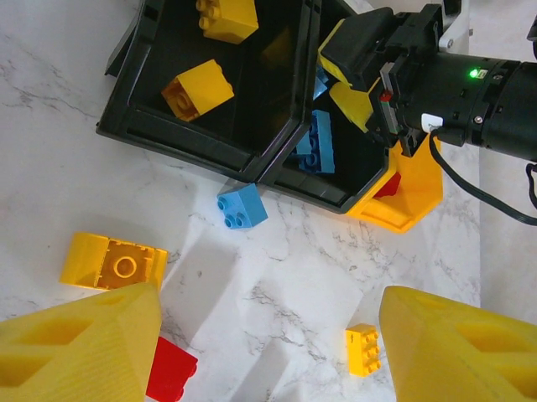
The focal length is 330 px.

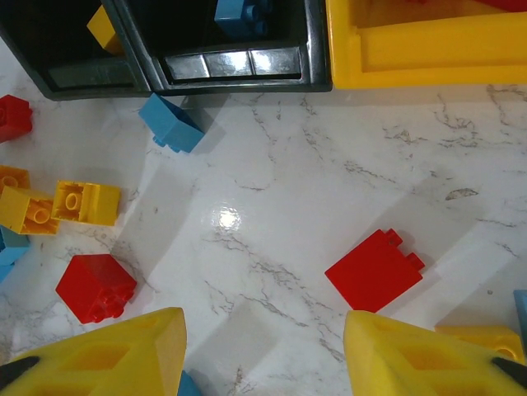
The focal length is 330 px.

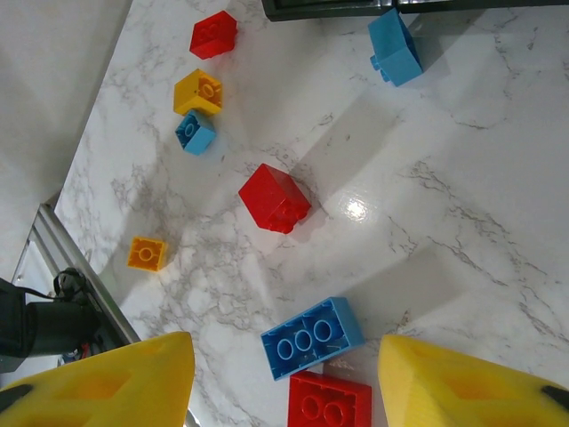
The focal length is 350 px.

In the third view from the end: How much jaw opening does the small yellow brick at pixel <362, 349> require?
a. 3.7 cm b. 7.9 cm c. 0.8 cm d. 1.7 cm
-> a.
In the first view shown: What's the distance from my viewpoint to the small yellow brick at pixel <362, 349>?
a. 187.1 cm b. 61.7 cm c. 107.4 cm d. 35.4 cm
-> d.
